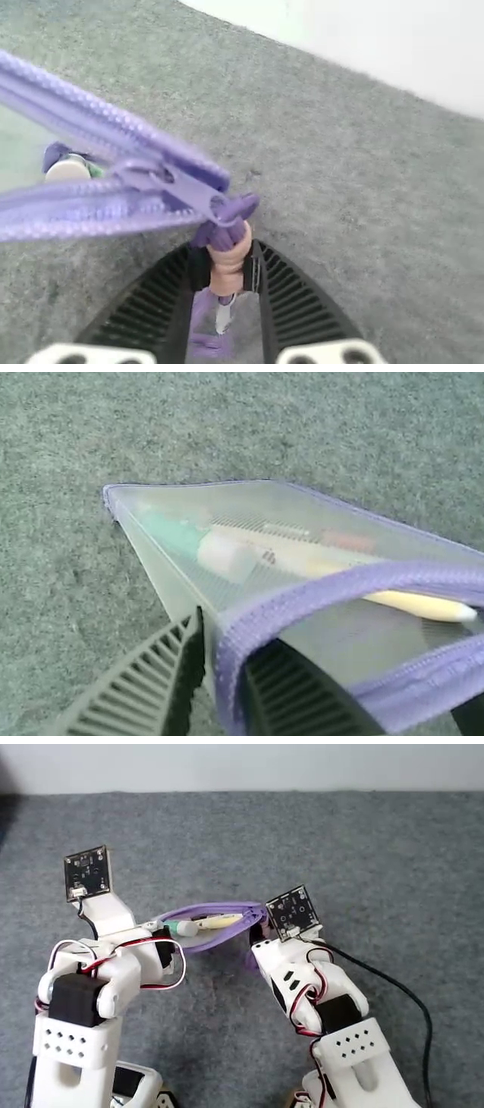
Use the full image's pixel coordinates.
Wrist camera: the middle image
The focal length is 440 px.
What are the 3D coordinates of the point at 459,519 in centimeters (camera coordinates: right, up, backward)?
(18.6, 3.0, -37.6)

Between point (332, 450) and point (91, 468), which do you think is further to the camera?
point (332, 450)

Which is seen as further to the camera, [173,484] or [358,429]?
[358,429]

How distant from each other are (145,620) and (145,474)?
0.328ft

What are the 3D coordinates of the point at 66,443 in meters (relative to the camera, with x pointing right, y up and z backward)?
(-0.117, 0.074, -0.293)

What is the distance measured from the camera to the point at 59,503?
28.2cm

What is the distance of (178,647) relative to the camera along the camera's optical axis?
111mm

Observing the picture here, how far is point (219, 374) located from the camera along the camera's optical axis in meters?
0.343

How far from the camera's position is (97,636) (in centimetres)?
26.8

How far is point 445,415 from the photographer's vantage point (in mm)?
403

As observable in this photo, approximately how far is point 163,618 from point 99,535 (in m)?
0.068

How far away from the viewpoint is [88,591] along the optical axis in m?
0.273

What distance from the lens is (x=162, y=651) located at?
109mm

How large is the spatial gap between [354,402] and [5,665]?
0.326 meters

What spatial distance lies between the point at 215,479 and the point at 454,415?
0.799ft

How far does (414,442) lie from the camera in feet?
1.258

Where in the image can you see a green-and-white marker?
(190,538)

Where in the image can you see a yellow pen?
(405, 600)

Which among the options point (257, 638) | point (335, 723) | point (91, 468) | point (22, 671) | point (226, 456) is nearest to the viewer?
point (335, 723)
